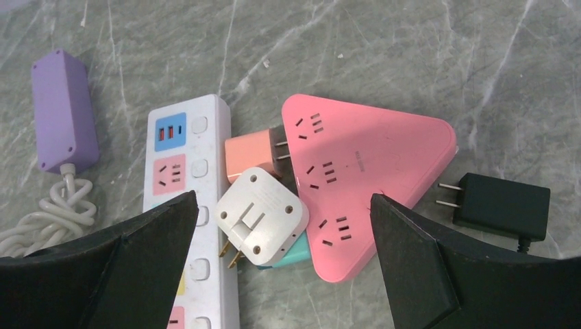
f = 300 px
Prompt: After a quarter turn to the right, which edge would the white power strip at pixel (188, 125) be closer to, the top or bottom? Answer in JSON.
Response: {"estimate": "top"}

Prompt: If you index the photo as a matrix with rows counted from the top, does the white plug adapter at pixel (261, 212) sit in a later row than the white power strip? Answer in JSON.
Response: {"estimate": "yes"}

Prompt: If I push the white power strip from its left side, will it move toward the centre or away from the centre of the photo? Answer in JSON.
Response: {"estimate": "toward the centre"}

